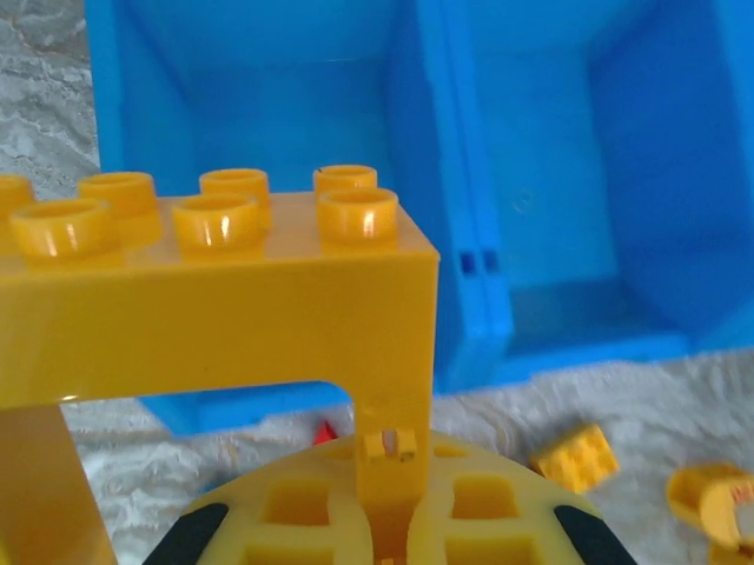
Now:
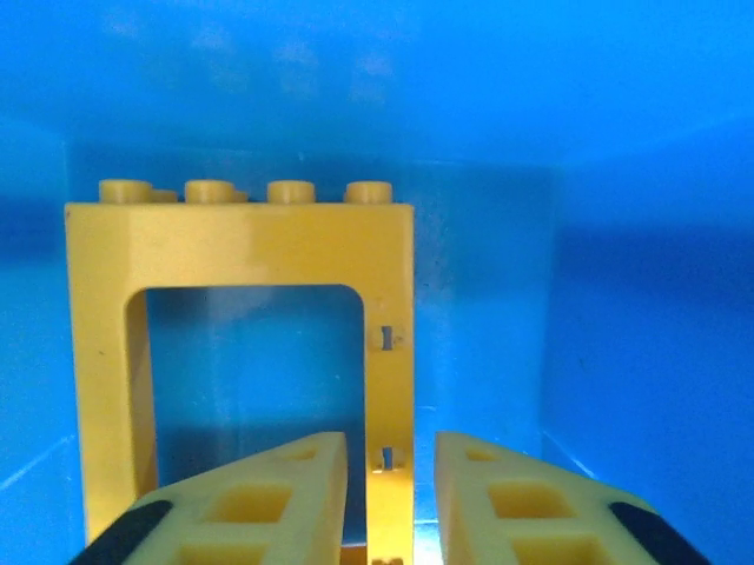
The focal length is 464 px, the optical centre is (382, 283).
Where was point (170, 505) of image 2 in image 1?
on the gripper
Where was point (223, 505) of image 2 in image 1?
on the gripper
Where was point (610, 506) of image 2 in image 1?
on the gripper
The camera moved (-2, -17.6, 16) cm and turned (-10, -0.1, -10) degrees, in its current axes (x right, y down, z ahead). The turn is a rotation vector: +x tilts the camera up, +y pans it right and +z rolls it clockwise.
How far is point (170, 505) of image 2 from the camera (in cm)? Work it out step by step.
In image 1: it moves with the camera, so can't triangulate
Depth by eye: about 6.2 cm
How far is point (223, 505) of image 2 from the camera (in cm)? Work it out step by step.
In image 1: it moves with the camera, so can't triangulate
Depth by eye: about 6.7 cm
